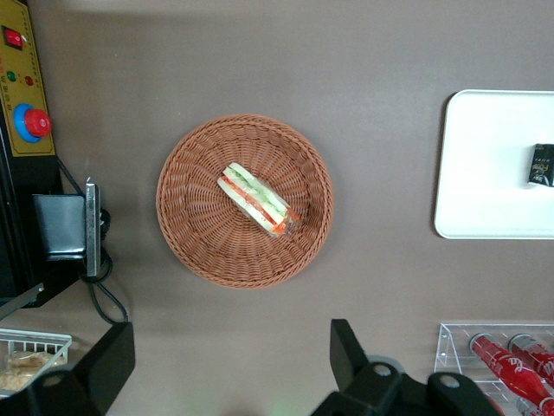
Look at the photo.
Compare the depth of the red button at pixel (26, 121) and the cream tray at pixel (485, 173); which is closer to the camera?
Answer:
the red button
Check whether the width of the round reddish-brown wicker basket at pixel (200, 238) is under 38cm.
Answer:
yes
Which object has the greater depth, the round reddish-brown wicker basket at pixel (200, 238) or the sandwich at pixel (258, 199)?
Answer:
the round reddish-brown wicker basket
